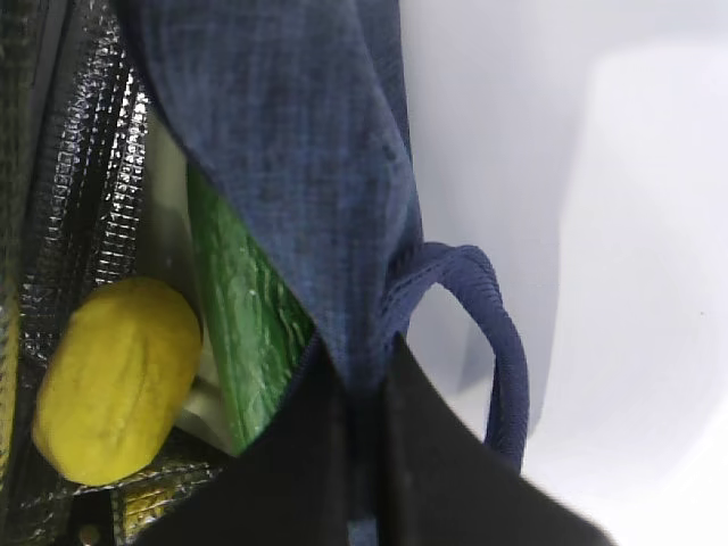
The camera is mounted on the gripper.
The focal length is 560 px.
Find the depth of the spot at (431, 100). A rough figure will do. About 9 inches.
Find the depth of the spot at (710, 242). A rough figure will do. About 7 inches.
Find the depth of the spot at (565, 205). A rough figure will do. About 8 inches.
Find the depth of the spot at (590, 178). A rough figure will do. About 8 inches.
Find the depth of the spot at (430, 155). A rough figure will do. About 9 inches.
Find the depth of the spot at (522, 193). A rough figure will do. About 9 inches.
